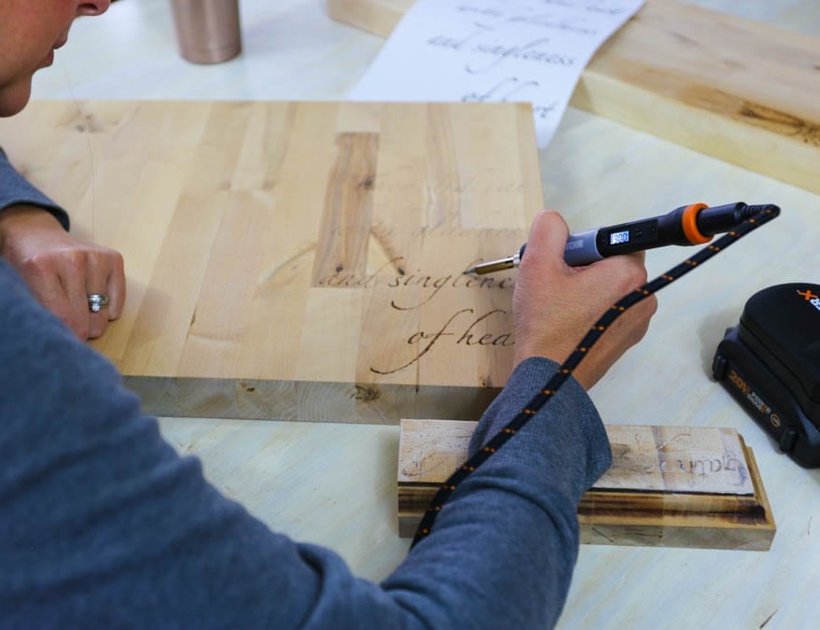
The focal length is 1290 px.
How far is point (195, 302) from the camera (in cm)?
105.0
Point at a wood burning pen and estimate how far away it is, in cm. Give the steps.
Pixel: (641, 235)
Endpoints: (465, 272), (761, 207)
Size in the image = √((761 − 465)² + (272 − 207)²) = 303 px
Real size ≈ 22.0 cm
Distance from the camera = focal length × real size ÷ size in the image = 1290 × 22.0 ÷ 303 = 93.7 cm
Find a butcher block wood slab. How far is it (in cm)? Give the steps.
Pixel: (627, 492)
Endpoints: (400, 464), (767, 500)
Size in the image = √((767 − 400)² + (500 − 464)²) = 369 px
Real size ≈ 26.1 cm
Distance from the camera = focal length × real size ÷ size in the image = 1290 × 26.1 ÷ 369 = 91.2 cm
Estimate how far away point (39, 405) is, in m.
0.674
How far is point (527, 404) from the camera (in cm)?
88.3
